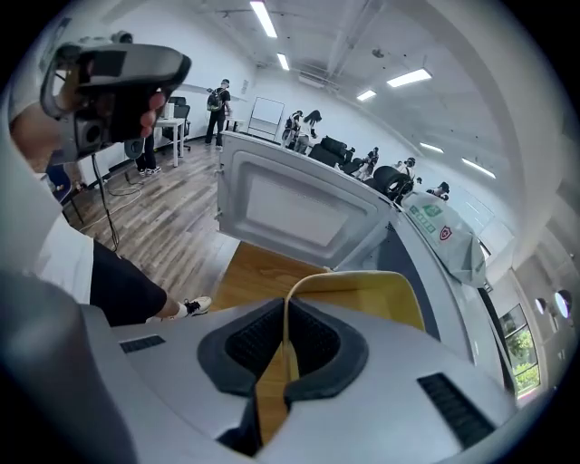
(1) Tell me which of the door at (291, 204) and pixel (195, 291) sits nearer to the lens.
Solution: door at (291, 204)
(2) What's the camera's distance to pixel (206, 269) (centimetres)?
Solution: 96.7
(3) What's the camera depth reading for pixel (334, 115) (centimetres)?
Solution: 388.2
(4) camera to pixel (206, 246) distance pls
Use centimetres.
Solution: 110.6
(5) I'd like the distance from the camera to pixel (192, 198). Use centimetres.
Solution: 147.7
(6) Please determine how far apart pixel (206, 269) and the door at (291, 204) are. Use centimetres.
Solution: 102.4
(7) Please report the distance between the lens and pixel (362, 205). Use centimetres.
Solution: 24.9
